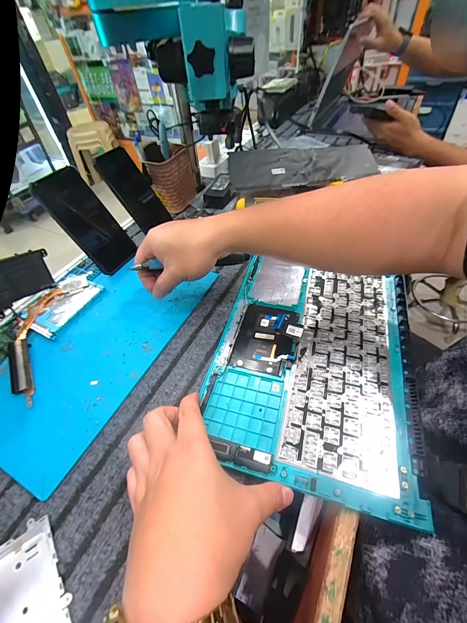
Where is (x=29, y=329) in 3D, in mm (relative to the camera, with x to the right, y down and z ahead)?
(-293, 26, 399)

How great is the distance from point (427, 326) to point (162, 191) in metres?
1.28

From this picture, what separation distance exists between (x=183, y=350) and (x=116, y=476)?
15.5 cm

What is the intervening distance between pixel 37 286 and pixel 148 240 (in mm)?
222

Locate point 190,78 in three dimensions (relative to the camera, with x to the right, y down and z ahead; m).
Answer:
(-0.063, -0.345, 0.412)

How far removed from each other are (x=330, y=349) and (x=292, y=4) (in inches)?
77.19

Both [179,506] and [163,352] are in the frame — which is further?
[163,352]

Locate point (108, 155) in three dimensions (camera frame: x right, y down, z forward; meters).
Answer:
(-0.218, -0.272, 0.485)

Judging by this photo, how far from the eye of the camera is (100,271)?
47.7 centimetres

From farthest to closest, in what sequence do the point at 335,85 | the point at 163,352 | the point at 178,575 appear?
the point at 335,85 → the point at 163,352 → the point at 178,575

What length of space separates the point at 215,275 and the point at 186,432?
0.898 ft

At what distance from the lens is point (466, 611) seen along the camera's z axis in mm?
173

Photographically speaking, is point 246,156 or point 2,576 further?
point 246,156

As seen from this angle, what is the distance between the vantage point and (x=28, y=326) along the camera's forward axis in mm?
402

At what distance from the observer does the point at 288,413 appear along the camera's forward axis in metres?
0.30

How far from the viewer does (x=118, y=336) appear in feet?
1.28

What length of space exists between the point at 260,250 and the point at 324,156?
17.11 inches

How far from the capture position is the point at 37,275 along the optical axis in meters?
0.43

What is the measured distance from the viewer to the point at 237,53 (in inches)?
16.69

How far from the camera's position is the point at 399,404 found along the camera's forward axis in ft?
0.99

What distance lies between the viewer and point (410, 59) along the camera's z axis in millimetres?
883

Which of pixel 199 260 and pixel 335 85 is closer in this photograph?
pixel 199 260

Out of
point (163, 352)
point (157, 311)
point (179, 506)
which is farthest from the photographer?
point (157, 311)
